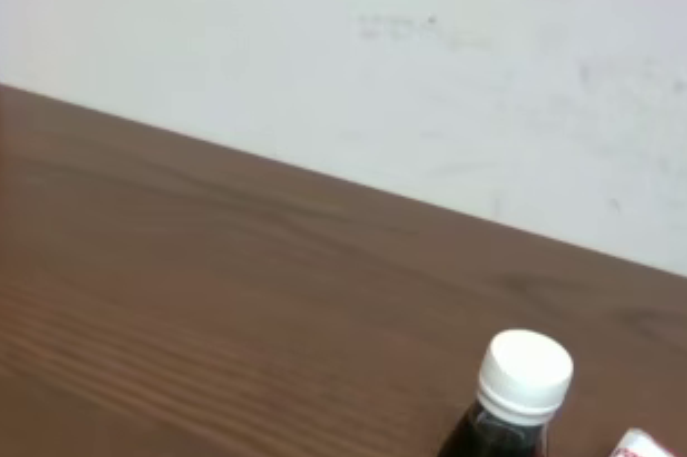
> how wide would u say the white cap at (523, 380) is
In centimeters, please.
Approximately 2.9 centimeters.
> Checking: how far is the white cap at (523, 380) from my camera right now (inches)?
Approximately 9.4 inches.
